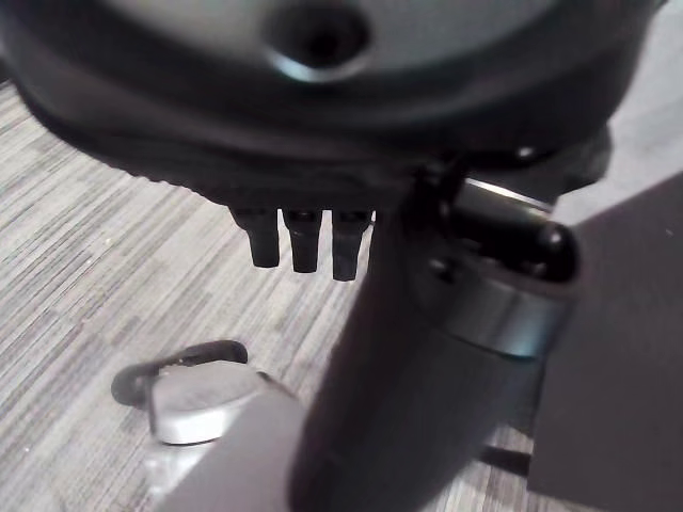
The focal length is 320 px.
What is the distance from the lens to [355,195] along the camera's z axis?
63 millimetres

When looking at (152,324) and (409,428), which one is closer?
(409,428)

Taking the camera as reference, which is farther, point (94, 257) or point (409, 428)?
point (94, 257)

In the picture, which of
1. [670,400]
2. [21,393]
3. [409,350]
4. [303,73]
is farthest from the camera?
[21,393]

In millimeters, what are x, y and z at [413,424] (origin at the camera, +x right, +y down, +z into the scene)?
(16, 34, 70)

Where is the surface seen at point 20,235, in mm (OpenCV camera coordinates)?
(-537, -54, 536)

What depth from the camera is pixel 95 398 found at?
50.0cm

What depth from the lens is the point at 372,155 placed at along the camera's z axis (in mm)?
54

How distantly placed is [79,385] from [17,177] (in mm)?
381

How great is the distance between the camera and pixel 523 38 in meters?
0.04

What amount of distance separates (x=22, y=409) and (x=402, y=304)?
665 mm

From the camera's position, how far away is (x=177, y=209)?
61.7 cm

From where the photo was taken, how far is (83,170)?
592 millimetres

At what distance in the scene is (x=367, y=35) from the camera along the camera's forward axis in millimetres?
41

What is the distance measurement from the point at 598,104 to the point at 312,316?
60.2 cm

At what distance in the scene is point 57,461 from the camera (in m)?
0.47

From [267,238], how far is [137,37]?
0.300 feet

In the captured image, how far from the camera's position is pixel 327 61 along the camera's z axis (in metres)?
0.04

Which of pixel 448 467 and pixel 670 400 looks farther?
pixel 670 400

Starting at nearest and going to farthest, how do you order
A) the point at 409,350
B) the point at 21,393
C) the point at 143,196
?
1. the point at 409,350
2. the point at 21,393
3. the point at 143,196

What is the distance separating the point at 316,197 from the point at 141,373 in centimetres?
59.1

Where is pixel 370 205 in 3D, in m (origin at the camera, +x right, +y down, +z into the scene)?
(0.006, -0.013, 0.067)
